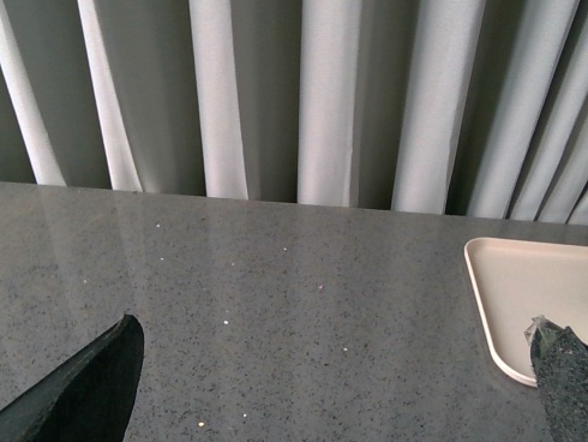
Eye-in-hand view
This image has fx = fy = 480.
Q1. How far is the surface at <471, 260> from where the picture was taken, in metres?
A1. around 0.549 m

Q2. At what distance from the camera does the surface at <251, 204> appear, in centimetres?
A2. around 66.0 cm

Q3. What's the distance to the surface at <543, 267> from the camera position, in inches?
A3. around 21.5 in

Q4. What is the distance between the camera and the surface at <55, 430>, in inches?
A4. around 2.7 in

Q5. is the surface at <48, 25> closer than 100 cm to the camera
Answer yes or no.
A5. yes

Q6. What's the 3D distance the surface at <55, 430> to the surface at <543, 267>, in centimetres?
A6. around 57.4 cm

